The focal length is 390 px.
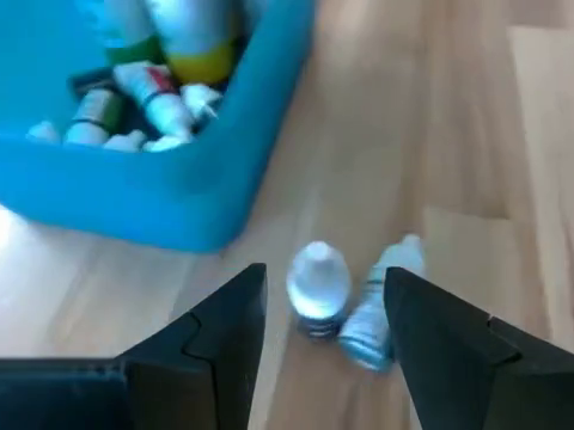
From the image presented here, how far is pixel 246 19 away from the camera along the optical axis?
0.204m

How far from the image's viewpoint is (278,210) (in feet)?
0.550

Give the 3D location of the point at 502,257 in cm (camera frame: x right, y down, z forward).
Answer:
(8.4, 1.6, 14.7)

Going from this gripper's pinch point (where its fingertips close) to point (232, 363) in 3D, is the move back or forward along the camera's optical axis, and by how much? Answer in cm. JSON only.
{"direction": "back", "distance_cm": 4.3}

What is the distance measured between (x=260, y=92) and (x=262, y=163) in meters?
0.035

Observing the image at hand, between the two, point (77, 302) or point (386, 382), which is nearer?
point (386, 382)

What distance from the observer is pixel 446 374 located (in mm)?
72

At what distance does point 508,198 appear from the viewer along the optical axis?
0.162 meters

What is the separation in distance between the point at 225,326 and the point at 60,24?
20.1cm

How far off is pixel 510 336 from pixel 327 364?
0.247 feet

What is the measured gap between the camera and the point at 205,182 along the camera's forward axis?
0.407 ft

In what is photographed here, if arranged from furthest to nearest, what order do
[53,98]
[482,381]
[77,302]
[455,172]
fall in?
[53,98], [455,172], [77,302], [482,381]

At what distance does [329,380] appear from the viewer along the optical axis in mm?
127

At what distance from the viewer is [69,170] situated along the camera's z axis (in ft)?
0.402

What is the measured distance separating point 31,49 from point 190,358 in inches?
7.65

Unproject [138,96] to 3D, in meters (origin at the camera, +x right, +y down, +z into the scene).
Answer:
(-0.071, -0.057, 0.187)

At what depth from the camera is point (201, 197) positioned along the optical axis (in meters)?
0.130

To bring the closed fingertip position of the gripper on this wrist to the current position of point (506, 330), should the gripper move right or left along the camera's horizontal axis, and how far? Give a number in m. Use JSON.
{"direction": "right", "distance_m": 0.026}

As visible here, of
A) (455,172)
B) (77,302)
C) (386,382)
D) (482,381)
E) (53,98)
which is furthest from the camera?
(53,98)

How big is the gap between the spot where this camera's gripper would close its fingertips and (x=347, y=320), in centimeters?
2.0

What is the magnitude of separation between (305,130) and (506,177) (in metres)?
0.095

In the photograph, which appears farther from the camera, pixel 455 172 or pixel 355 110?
pixel 355 110

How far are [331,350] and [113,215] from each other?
0.309 ft

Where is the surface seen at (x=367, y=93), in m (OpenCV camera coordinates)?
(0.043, -0.065, 0.206)

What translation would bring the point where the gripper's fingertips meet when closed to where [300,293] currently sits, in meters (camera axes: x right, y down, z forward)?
(-0.009, 0.004, 0.008)

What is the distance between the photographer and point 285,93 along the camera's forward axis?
0.192 meters
